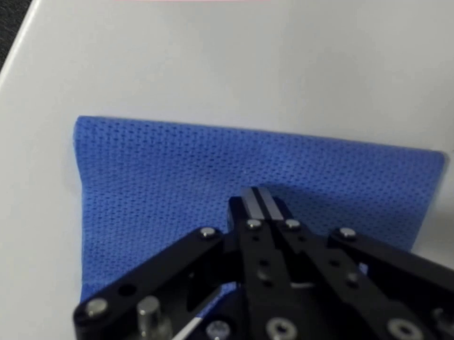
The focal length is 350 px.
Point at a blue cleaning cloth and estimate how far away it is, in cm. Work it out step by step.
Location: (164, 170)
Edge pixels: (82, 208), (434, 190)
Span in pixels = √((434 - 82)² + (208 - 190)²) = 352 px
Actual span ≈ 19.3 cm
Depth = focal length · actual span / span in pixels = 350 · 19.3 / 352 = 19.2 cm
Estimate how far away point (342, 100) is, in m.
0.179
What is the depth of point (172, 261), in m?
0.103
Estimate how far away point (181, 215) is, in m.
0.194
